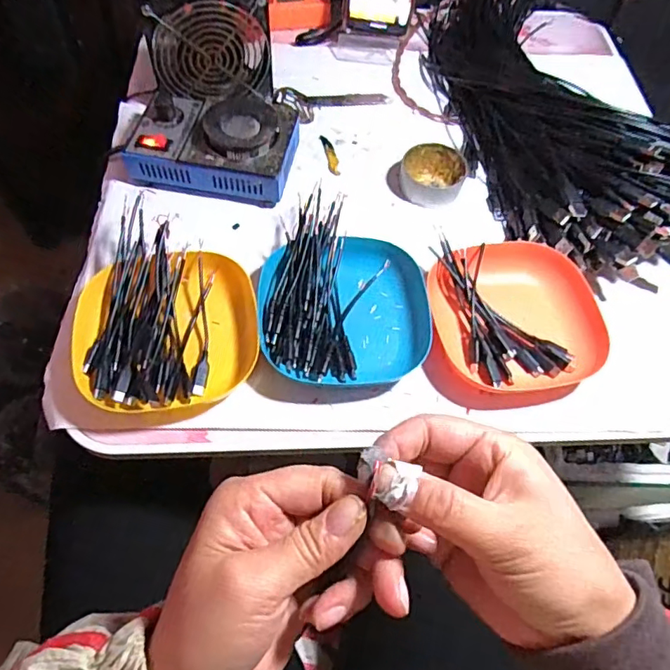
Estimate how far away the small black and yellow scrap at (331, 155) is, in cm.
56.1
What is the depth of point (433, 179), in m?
0.526
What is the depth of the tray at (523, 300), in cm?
45.0
